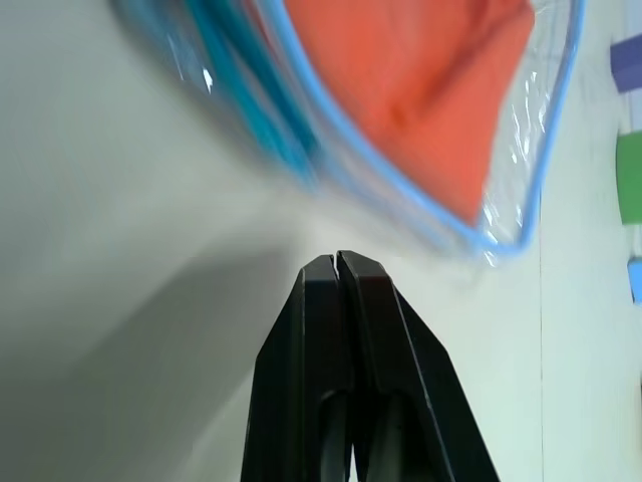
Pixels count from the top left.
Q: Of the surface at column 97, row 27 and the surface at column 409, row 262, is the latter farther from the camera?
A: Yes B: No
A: A
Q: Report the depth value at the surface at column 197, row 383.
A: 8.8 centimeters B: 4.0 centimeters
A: A
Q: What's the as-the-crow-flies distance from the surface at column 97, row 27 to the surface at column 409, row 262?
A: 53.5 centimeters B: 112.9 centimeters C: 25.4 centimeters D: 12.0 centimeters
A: D
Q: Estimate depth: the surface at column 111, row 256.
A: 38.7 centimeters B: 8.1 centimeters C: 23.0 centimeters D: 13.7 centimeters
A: B
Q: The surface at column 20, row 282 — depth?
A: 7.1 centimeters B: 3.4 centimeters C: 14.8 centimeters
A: A
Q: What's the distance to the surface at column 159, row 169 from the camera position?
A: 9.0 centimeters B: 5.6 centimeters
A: A
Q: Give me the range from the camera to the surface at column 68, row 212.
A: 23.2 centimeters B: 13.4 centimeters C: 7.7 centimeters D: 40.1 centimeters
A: C
